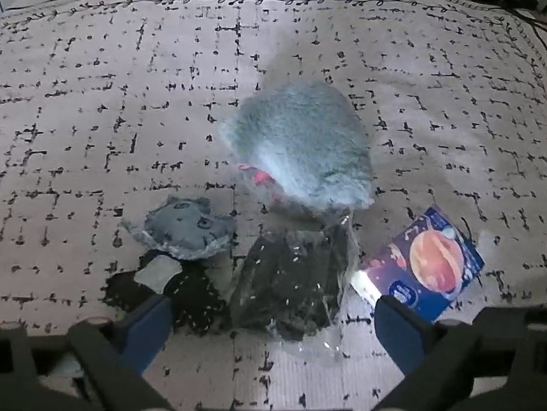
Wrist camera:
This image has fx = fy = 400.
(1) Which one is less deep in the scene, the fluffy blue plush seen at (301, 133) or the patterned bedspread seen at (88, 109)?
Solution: The fluffy blue plush
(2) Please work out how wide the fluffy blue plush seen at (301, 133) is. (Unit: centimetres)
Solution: Approximately 7.9 cm
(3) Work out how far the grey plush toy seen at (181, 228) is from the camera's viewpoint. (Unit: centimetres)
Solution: Approximately 23.8 cm
